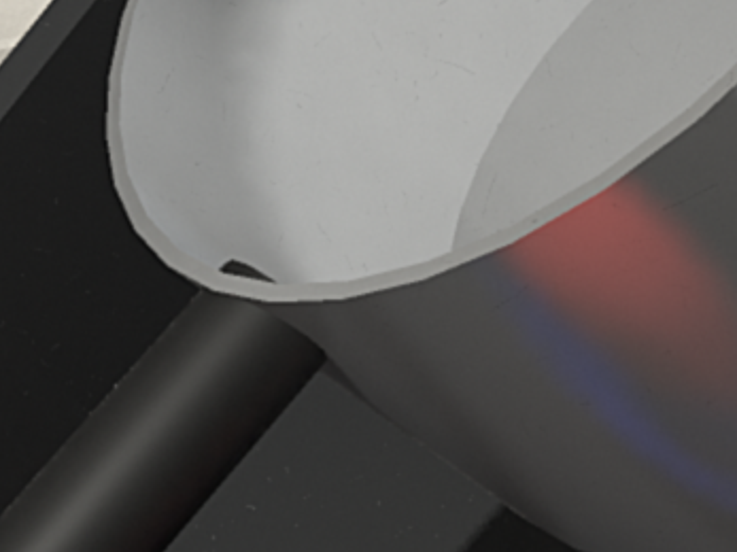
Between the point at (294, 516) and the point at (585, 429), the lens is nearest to the point at (585, 429).
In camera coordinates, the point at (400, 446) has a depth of 19 in.
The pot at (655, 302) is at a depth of 11 in.
